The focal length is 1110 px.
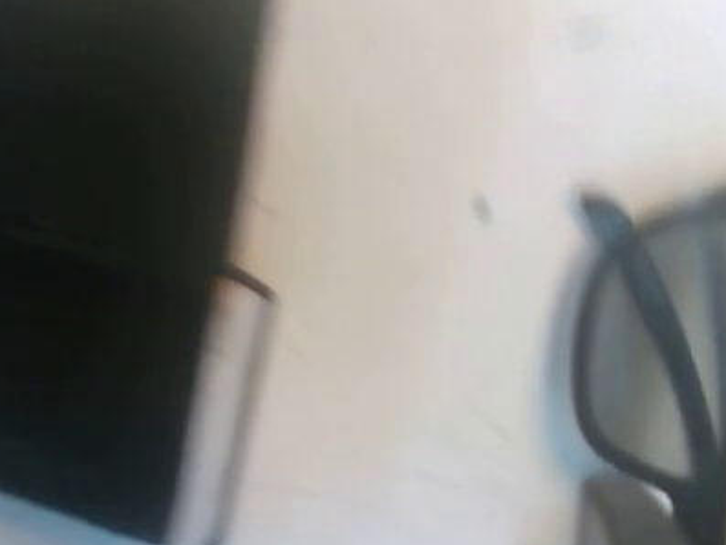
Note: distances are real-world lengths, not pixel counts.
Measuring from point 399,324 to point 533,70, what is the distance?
71mm

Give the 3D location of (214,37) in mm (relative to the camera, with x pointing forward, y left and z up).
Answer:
(266, 35, 55)

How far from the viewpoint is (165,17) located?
269 mm

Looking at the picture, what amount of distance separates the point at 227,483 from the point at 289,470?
0.017 m

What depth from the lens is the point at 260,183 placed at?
0.295 meters

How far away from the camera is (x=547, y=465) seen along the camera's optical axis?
0.894ft

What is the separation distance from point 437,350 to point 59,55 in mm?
118

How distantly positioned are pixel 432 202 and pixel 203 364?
73 mm

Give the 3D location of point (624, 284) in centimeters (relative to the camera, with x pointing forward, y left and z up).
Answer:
(27.4, -6.4, -0.3)

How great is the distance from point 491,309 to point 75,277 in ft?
0.335

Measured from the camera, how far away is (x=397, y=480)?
0.917 ft

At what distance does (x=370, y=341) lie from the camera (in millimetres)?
285

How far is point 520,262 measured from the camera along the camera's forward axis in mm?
279

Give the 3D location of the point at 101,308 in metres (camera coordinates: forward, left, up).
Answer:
(0.262, 0.062, -0.008)

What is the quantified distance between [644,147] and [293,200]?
8.8 cm

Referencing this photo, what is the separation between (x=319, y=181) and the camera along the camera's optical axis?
0.291 metres

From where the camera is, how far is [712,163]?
0.271 metres

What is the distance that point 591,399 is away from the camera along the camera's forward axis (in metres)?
0.273
